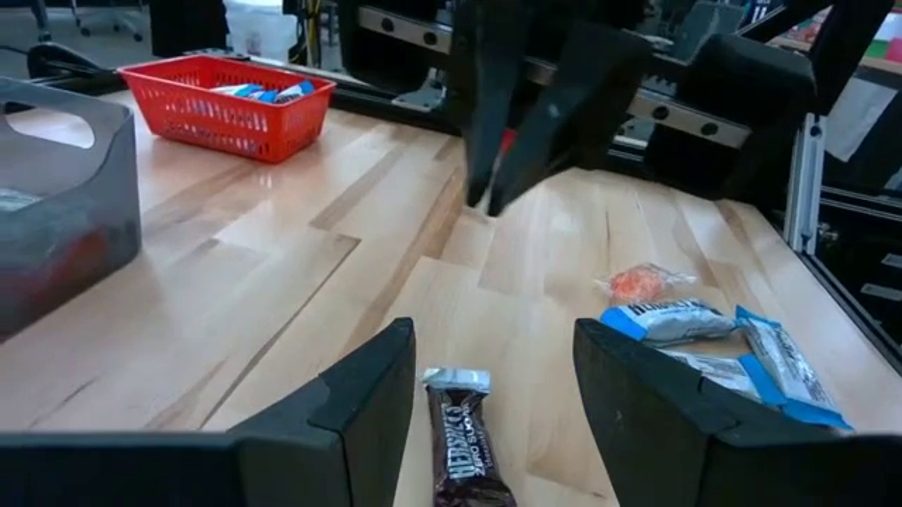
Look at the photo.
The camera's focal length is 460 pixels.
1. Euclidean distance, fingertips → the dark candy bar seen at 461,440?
About 3.8 inches.
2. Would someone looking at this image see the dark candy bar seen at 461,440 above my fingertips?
No.
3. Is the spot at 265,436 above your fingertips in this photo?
No.
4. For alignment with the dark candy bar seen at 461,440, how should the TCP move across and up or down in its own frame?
0.3 inches left / 3.1 inches down.
